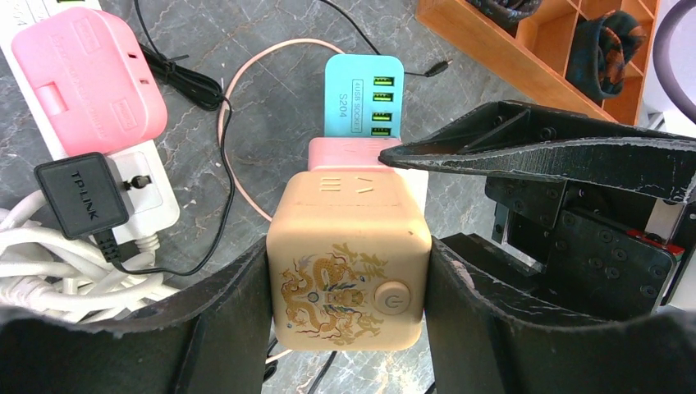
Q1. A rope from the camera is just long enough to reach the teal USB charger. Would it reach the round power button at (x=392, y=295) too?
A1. yes

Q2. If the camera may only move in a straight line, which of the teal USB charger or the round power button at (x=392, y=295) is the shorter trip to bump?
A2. the round power button

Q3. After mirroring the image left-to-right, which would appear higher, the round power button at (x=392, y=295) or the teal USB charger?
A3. the teal USB charger

